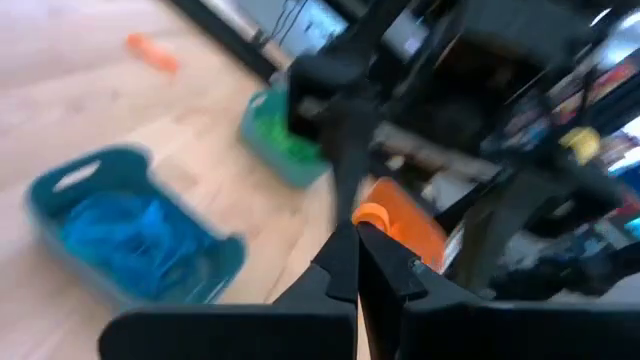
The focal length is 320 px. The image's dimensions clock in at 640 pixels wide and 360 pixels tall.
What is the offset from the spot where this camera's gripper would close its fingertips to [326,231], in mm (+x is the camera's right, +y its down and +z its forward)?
(-5, 50, 358)

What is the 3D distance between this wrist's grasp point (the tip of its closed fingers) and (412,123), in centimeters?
9.9

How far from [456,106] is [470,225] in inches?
2.60

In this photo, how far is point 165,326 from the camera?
0.035 m

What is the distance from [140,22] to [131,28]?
0.097ft

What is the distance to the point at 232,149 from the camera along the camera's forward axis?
1.493 feet

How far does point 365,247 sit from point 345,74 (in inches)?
4.63

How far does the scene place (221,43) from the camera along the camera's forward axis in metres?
0.609

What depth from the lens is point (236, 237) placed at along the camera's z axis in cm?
30.0

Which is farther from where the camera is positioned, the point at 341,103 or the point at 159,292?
the point at 159,292

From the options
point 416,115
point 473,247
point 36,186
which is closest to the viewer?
point 473,247

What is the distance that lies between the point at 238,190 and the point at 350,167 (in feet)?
0.928

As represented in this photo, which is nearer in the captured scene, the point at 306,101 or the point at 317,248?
the point at 306,101

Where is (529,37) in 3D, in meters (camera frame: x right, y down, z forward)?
(0.087, -0.062, 0.135)

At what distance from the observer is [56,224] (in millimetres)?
251

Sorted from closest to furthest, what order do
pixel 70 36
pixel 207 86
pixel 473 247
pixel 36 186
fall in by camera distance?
pixel 473 247 < pixel 36 186 < pixel 70 36 < pixel 207 86

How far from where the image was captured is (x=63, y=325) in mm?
235

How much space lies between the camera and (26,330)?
222mm

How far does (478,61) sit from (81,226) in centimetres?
29.6

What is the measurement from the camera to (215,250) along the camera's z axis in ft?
1.021

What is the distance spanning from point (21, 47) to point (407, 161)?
1.428 feet

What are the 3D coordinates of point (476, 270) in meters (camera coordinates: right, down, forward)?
(0.070, 0.040, 0.146)

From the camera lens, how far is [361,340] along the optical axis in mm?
385

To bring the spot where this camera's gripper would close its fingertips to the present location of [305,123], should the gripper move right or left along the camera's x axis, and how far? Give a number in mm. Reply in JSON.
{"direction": "left", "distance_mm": 21}

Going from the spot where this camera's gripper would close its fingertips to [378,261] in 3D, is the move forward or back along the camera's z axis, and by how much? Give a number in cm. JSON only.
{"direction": "back", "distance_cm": 3.5}

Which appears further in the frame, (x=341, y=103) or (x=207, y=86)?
(x=207, y=86)

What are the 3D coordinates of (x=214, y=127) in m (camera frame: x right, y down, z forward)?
(-0.154, -0.079, 0.460)
